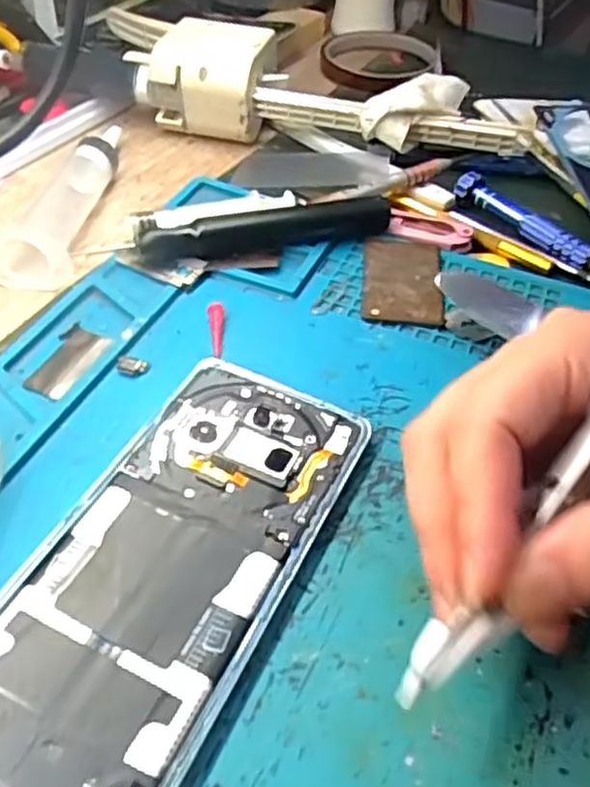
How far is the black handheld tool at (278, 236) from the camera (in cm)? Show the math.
Edge pixels: (135, 250), (390, 214)
Real size parallel to the image plane: about 12.3 cm
Size in the image = sqrt((390 - 135)^2 + (250 - 214)^2) = 258 px
Focal length: about 740 px
Depth = focal length * real size / size in the image = 740 * 12.3 / 258 = 35.3 cm
